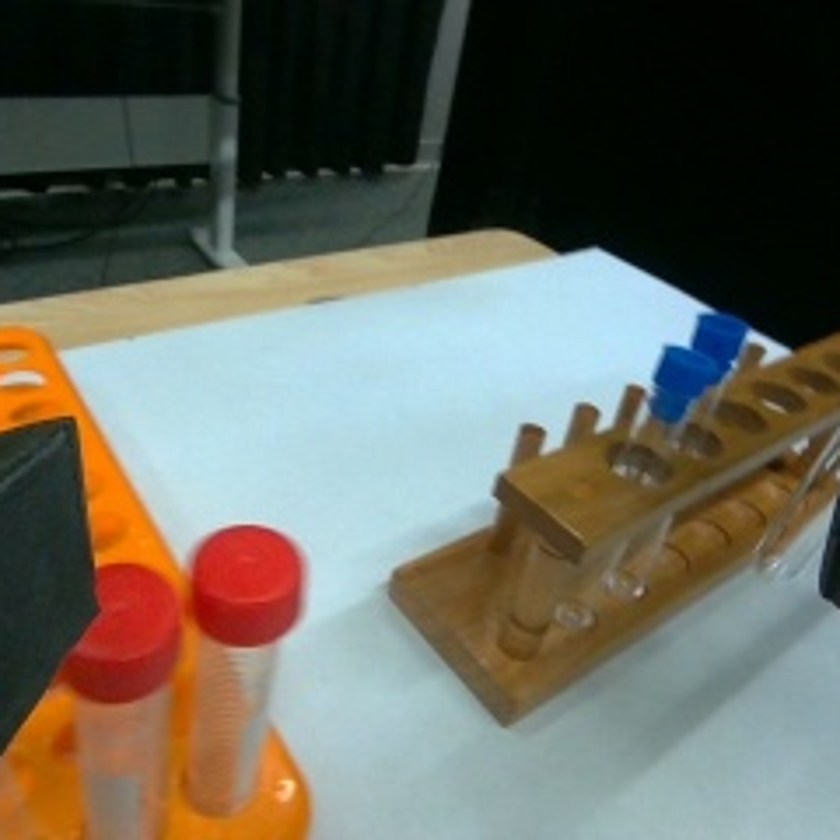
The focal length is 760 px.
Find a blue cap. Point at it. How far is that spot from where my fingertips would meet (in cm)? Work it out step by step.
Where the fingertips would meet: at (449, 471), depth ≈ 11.4 cm
Blue cap: at (687, 376), depth ≈ 22.2 cm
Forward = object depth − fingertip depth = 22.2 − 11.4 = 10.8 cm
Right of the fingertips ≈ 7.9 cm
Down from the fingertips ≈ -2.1 cm
Straight-line distance = √(forward² + right² + down²) = √(10.8² + 7.9² + (-2.1)²) = 13.5 cm
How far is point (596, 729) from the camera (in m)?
0.258
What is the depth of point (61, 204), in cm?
203.4
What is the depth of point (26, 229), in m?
1.890
